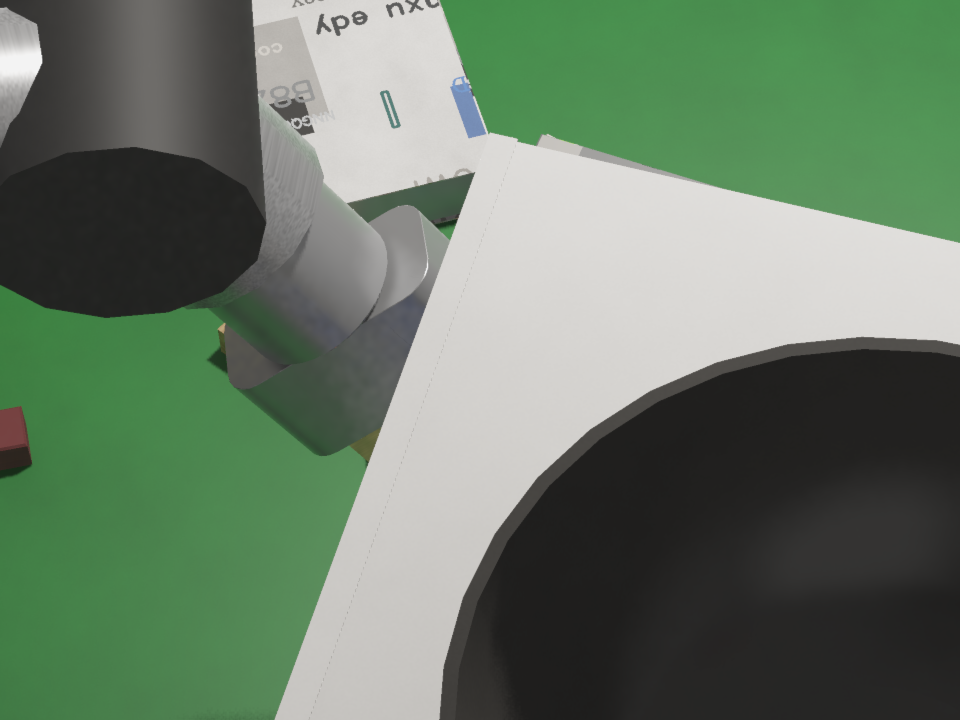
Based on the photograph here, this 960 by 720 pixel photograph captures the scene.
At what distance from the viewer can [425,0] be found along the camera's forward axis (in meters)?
1.437

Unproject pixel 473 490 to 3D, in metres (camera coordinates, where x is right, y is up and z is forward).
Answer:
(-0.001, -0.029, 0.651)

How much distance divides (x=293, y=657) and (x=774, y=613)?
2.234 ft

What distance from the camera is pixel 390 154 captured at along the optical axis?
4.551ft

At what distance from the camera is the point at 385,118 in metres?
1.399

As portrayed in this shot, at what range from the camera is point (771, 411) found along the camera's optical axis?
0.606 meters

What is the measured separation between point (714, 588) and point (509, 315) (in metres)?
0.093

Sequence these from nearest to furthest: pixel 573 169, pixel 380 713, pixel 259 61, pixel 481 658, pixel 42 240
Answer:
pixel 481 658 < pixel 380 713 < pixel 573 169 < pixel 42 240 < pixel 259 61

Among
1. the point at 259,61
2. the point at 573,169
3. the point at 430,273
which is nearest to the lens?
the point at 573,169

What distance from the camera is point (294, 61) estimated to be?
1.418m

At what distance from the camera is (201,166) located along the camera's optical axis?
0.966 m

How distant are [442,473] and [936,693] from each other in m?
0.119

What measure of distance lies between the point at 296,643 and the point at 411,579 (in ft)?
2.150

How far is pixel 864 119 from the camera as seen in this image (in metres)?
1.438

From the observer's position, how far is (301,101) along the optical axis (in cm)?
140.5

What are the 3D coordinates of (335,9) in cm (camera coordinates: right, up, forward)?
(-7.0, 17.1, 143.5)

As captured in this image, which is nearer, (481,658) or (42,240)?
(481,658)

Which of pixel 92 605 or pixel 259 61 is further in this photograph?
pixel 259 61

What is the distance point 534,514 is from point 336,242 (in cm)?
49.0

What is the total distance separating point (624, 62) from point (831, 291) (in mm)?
792

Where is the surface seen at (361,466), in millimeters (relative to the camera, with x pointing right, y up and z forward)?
(-54, -48, 1334)

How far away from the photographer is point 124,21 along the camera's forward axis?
3.224 feet

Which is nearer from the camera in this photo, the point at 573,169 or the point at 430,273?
the point at 573,169
